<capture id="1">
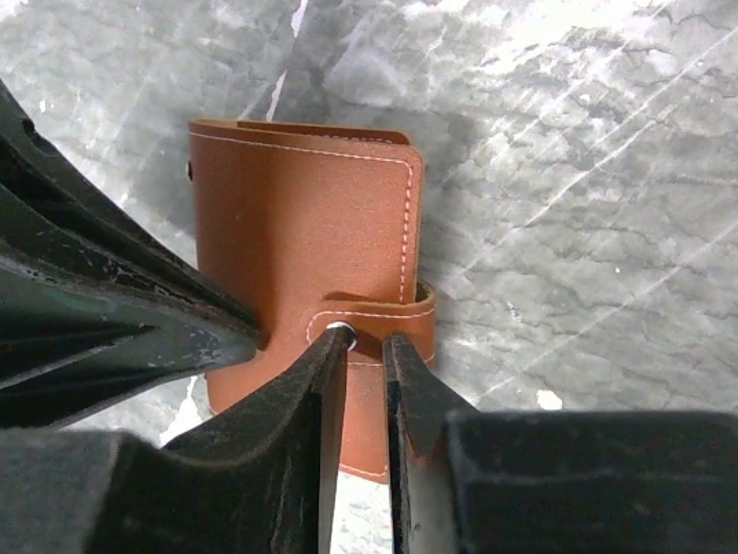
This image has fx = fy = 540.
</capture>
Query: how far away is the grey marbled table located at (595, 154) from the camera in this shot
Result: 0.137 m
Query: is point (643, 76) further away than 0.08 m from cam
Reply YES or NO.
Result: YES
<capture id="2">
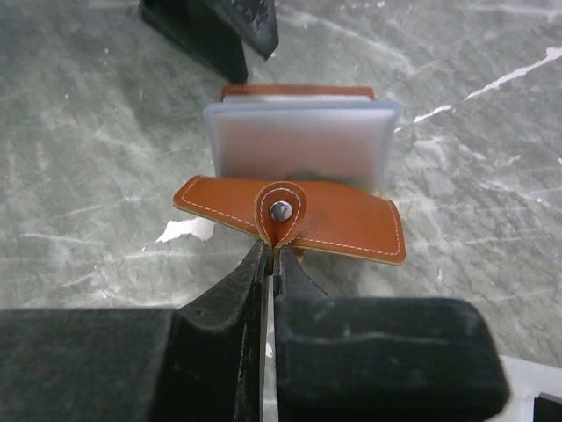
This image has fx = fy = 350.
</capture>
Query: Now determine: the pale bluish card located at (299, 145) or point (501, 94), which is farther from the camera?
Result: point (501, 94)
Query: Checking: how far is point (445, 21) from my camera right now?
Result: 0.264 m
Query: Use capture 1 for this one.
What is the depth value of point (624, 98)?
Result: 0.131 m
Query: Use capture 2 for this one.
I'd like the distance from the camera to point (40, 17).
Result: 0.258 m
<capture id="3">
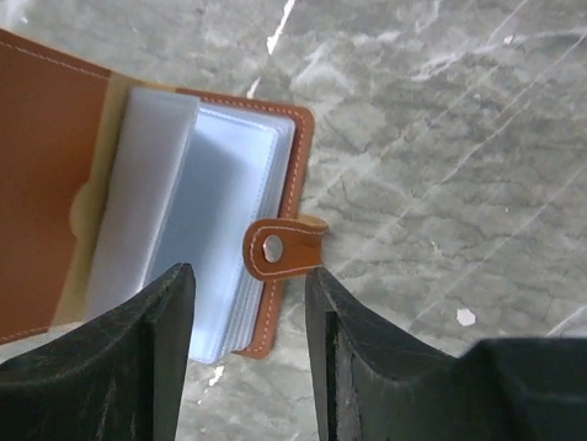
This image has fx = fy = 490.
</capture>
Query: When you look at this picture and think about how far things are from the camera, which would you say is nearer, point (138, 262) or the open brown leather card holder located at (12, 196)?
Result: the open brown leather card holder located at (12, 196)
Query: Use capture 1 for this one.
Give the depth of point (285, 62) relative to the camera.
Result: 0.162 m
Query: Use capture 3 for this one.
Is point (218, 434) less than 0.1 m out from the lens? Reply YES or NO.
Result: NO
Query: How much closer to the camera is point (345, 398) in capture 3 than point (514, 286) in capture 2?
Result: 0.135 m
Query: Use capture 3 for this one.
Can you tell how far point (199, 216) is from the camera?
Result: 0.184 m
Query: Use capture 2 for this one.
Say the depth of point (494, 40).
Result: 0.260 m
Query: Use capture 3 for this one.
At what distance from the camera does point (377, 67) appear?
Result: 0.195 m
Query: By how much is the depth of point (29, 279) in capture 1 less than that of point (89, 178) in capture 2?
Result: 0.101 m
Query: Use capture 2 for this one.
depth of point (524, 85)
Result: 0.247 m
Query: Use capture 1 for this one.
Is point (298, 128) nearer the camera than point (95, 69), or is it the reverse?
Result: point (298, 128)
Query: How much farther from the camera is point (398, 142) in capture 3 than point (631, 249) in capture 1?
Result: 0.055 m
